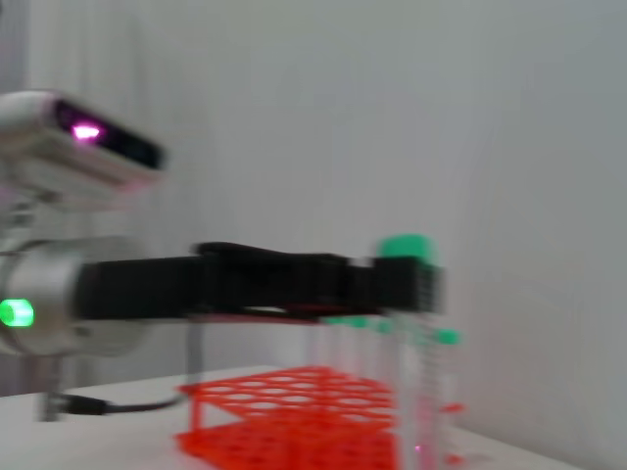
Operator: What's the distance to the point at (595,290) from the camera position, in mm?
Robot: 506 mm from the camera.
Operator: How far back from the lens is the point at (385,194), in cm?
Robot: I'd estimate 69 cm.
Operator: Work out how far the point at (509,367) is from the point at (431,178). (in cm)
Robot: It's about 21 cm.
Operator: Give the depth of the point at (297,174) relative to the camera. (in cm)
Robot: Around 82 cm.
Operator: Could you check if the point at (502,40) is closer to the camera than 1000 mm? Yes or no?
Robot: yes
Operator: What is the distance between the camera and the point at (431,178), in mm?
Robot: About 644 mm from the camera.
